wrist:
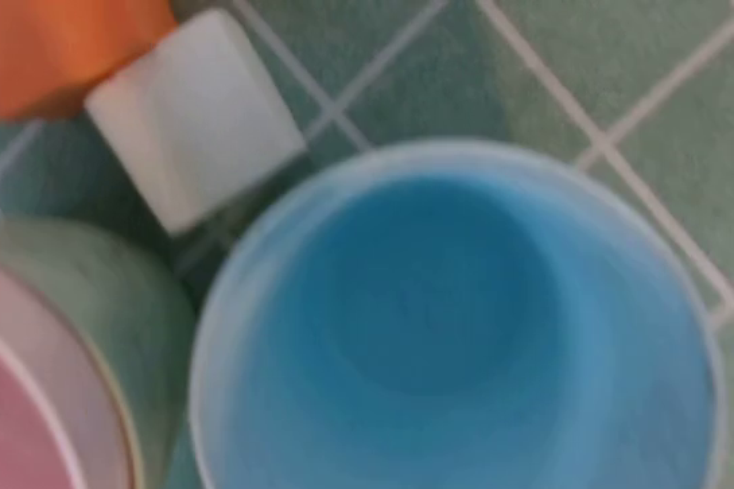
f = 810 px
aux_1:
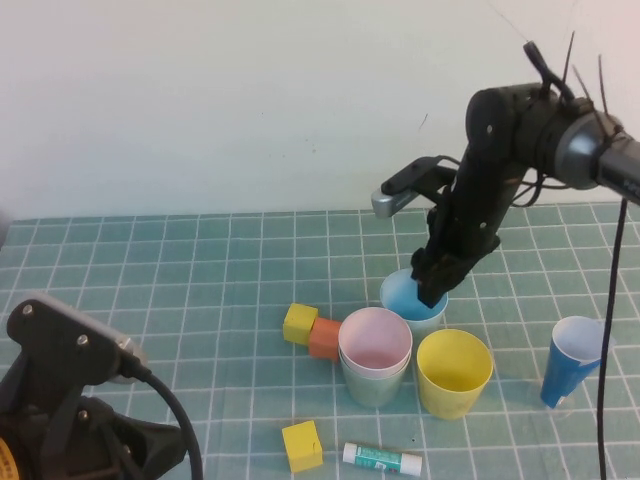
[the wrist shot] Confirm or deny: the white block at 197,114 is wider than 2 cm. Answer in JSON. {"result": true}
